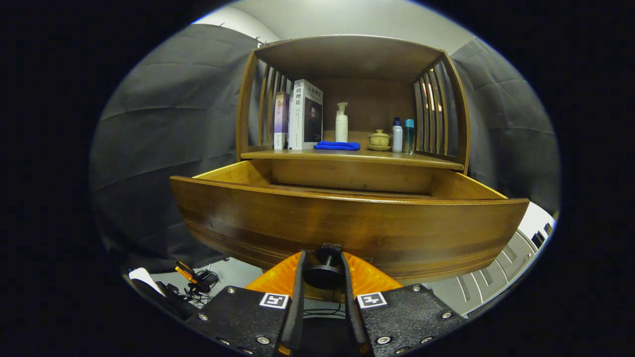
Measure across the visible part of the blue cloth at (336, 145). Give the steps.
Actual size ≈ 14.2 cm
Edges: (316, 145), (359, 146)
Size in pixels = √((359 - 316)² + (146 - 145)²) = 43 px
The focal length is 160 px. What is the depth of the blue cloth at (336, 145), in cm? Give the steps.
Depth = focal length × actual size / size in pixels = 160 × 14.2 / 43 = 52.8 cm
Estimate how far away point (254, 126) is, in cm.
96.7
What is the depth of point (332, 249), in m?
0.139
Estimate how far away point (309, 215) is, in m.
0.144
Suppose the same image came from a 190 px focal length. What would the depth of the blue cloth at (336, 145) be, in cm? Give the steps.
Depth = focal length × actual size / size in pixels = 190 × 14.2 / 43 = 62.7 cm
